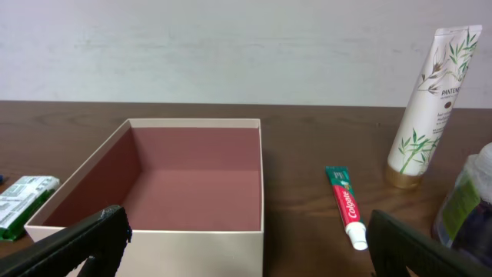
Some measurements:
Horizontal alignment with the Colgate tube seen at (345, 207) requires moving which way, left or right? right
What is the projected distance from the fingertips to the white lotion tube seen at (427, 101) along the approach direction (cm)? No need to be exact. 21 cm
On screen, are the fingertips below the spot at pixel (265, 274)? no
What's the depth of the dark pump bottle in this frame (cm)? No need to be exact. 23 cm
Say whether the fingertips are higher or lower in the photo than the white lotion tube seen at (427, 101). lower
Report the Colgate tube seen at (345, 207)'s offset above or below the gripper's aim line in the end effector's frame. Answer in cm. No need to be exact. down 13 cm
